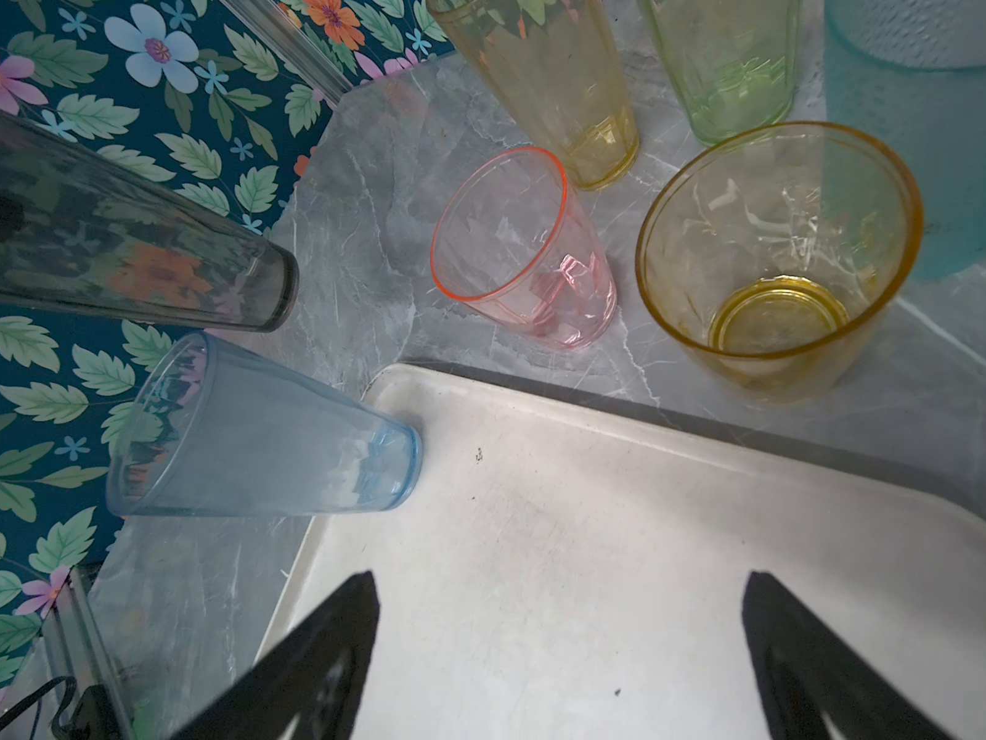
To grasp the tall pale blue translucent tumbler located at (x=239, y=438), the gripper must open about 8 cm.
The distance of the tray located at (x=572, y=546) from the tall pale blue translucent tumbler located at (x=239, y=438) is about 17 cm.
In camera coordinates, the tray located at (x=572, y=546) has a depth of 22 cm.
